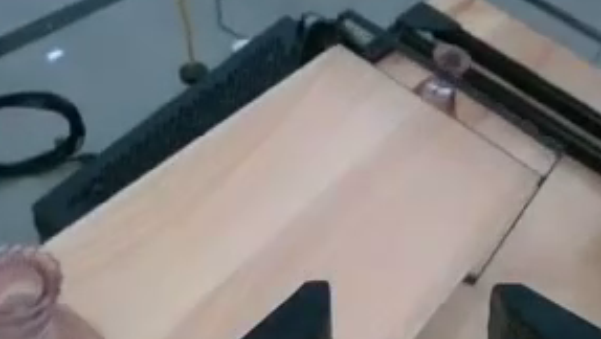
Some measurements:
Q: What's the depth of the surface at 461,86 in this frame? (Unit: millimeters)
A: 779 millimeters.
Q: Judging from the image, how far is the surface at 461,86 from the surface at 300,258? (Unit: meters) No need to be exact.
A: 0.44 meters.
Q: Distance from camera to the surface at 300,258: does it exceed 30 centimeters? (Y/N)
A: Y.
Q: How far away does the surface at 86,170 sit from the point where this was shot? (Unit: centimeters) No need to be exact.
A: 94 centimeters.
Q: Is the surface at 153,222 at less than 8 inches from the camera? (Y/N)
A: N.
